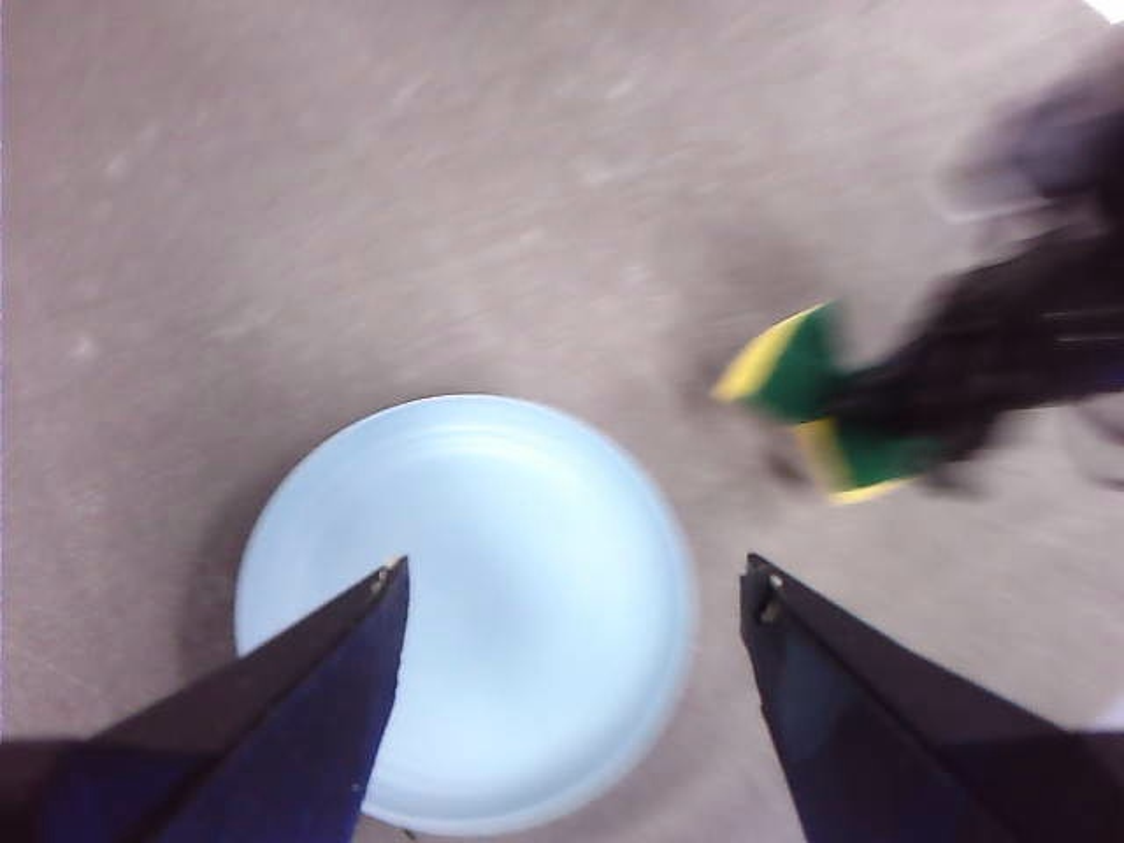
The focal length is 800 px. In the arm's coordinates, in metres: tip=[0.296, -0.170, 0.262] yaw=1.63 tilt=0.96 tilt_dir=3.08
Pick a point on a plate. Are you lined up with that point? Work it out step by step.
Plate: pixel (548, 645)
Where the gripper would land if lowered straight down: (483, 806)
Error right in the picture ≈ 0.028 m
Error up in the picture ≈ 0.070 m
Picture right, in the arm's axes = (cos(yaw), sin(yaw)) = (cos(1.63), sin(1.63)) = (-0.059, 0.998)
Picture up, in the arm's axes = (-sin(yaw), cos(yaw)) = (-0.998, -0.059)
Move = error right * picture right + error up * picture up = 0.028 * (-0.059, 0.998) + 0.070 * (-0.998, -0.059) = (-0.072, 0.024) m
New position = tip + move = (0.296, -0.170) + (-0.072, 0.024) = (0.224, -0.146) m
Length of the move = sqrt((-0.072)^2 + 0.024^2) = 0.076 m
Lined up (within 0.02 m)? 0.076 >= 0.02, so no
